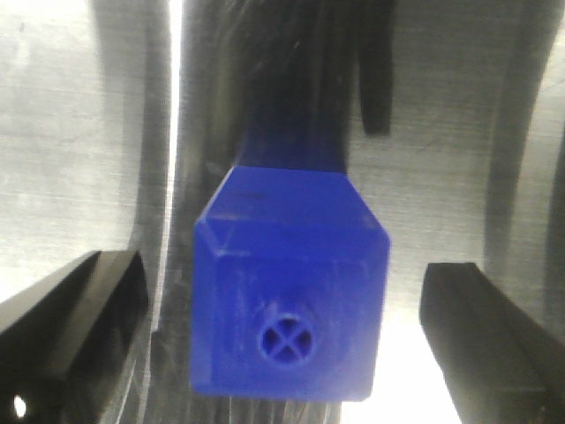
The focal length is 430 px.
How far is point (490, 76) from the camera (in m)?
0.143
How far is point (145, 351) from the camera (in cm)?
16.5
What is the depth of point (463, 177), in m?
0.149
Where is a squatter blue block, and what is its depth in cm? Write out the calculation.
Pixel: (291, 246)
Edge pixels: (194, 278), (383, 289)
Apparent size = √((383 − 194)² + (289 − 278)²) = 189 px
True size ≈ 4.1 cm
Distance from the camera = focal length × true size ÷ apparent size = 430 × 4.1 ÷ 189 = 9.3 cm
